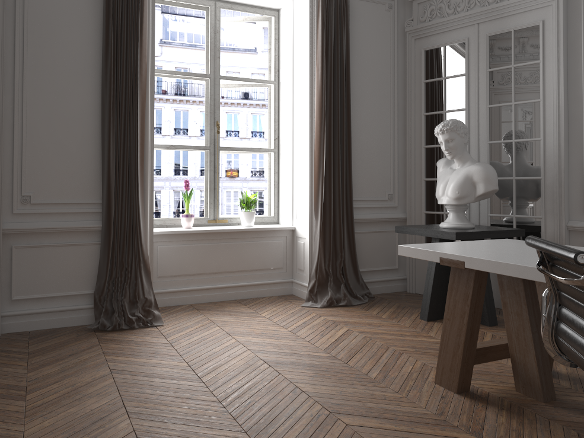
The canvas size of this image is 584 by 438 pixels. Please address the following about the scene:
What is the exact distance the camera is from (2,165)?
383 cm

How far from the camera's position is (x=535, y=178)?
447cm

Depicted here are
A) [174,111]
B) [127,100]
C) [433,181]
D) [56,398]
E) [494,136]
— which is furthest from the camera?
[174,111]

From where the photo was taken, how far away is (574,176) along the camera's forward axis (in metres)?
4.30

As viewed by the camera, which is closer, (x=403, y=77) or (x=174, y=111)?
(x=403, y=77)

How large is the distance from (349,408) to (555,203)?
9.05 feet

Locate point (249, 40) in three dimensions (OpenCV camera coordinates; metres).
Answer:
(-0.68, -2.89, 8.29)

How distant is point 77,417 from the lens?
256 cm

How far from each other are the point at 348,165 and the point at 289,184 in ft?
2.29

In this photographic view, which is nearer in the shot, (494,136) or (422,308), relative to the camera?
(422,308)

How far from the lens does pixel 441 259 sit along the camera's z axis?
2793mm

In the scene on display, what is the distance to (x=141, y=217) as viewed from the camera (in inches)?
168

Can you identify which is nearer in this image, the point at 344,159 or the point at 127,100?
the point at 127,100

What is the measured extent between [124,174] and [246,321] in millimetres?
1548

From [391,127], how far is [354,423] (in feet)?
11.7

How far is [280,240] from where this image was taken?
5342 mm

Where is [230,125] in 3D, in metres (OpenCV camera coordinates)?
(-0.98, -1.49, 8.29)

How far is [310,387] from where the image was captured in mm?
2929

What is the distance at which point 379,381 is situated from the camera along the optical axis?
9.90ft

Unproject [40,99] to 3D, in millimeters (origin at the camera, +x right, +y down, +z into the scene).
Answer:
(-1943, -925, 3992)

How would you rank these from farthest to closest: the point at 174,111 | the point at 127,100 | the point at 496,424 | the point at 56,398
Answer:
1. the point at 174,111
2. the point at 127,100
3. the point at 56,398
4. the point at 496,424

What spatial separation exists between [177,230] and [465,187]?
2.55m

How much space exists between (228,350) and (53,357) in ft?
3.63
